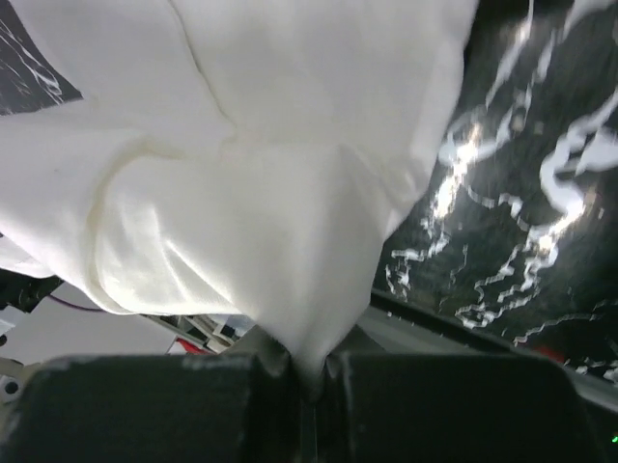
**Question:** Is the surface at (54, 393) farther from the camera than the surface at (494, 195), or is it the other way around?
**Answer:** The surface at (494, 195)

**Question:** Tell me how far into the scene the surface at (182, 107) sits, measured from the camera. (Unit: inches)
**Answer:** 7.3 inches

**Question:** What's the distance from my viewpoint to the surface at (516, 120)? (Unit: inches)
**Answer:** 5.3 inches

**Question:** I want to know how far the surface at (599, 334) is from the camera. (Unit: inches)
**Answer:** 9.0 inches

**Question:** How far back from the lens is the surface at (251, 63)? (Unit: inches)
**Answer:** 6.3 inches

